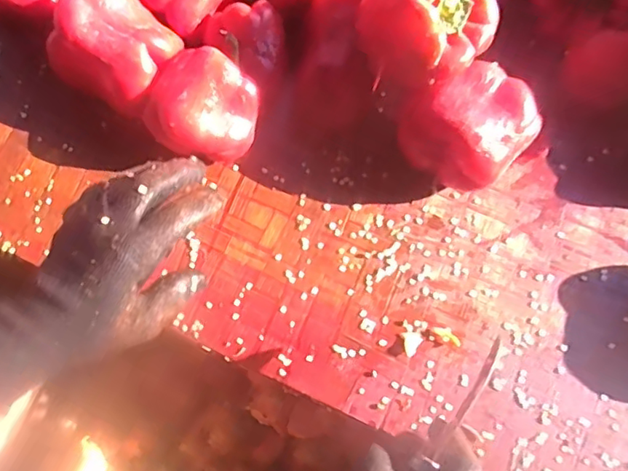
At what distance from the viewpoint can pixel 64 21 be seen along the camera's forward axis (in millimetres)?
397

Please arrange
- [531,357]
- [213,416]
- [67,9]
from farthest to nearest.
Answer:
[213,416]
[531,357]
[67,9]

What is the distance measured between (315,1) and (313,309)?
0.803 feet

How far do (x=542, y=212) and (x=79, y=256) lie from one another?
365 mm

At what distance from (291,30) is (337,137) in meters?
0.094

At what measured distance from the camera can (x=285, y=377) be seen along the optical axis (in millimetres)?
417

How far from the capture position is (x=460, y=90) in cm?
42.7

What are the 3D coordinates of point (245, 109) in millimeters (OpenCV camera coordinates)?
(-55, -97, 435)

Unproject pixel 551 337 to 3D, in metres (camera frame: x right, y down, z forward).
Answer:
(0.171, 0.077, 0.456)

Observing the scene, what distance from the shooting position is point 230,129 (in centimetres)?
43.3

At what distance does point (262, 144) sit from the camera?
18.61 inches

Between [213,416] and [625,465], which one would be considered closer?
[625,465]

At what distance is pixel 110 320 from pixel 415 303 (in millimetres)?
243

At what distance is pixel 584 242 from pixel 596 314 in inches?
2.24

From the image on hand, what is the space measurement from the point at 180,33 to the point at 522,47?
295 mm

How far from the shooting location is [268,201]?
459 mm

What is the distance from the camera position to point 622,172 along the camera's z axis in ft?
1.677

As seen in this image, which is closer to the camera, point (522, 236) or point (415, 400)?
point (415, 400)

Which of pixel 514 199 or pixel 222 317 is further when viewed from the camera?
pixel 514 199

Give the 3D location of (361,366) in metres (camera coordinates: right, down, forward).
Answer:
(0.032, 0.098, 0.426)

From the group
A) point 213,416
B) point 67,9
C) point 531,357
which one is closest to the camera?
point 67,9

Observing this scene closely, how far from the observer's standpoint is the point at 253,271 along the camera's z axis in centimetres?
43.9

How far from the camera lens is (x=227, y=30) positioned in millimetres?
446
